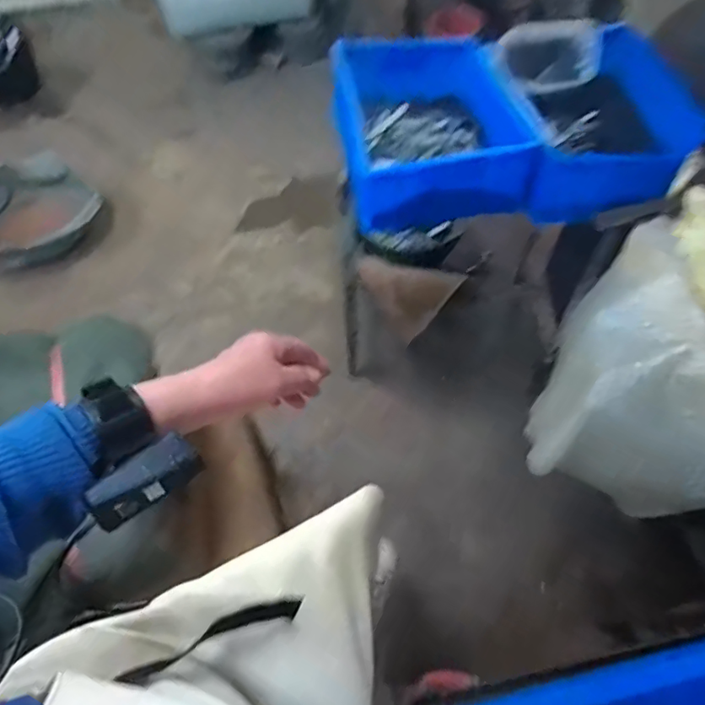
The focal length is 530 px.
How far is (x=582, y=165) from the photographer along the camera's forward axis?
2.955 ft

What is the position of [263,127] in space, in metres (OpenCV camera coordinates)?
(-0.399, -1.008, 2.397)

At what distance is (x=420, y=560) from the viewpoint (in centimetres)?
115.0

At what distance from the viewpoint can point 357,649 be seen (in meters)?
0.576

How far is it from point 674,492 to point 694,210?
391 millimetres

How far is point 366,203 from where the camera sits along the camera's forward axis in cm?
92.6

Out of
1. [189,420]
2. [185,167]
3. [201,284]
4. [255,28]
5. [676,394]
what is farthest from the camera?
[255,28]

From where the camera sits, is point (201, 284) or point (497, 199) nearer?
point (497, 199)

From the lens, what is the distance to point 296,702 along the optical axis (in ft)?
1.643

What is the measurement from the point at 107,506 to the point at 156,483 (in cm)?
3.1

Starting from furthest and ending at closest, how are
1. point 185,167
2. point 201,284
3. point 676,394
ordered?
point 185,167
point 201,284
point 676,394

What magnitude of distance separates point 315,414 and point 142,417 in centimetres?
101.2

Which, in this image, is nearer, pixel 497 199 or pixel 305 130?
pixel 497 199

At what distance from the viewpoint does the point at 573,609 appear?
1148mm

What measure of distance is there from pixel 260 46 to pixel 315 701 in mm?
2414

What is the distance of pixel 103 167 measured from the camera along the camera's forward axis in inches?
72.12

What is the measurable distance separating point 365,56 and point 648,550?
1170 millimetres

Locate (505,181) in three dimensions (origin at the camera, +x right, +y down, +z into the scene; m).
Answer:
(0.265, -0.296, 0.925)

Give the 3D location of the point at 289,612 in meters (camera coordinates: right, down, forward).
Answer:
(-0.062, 0.259, 0.532)

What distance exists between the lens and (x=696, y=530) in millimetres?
1038

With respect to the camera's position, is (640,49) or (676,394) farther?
(640,49)

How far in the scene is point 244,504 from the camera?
94.2 centimetres

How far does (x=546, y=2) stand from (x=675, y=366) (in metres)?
2.008
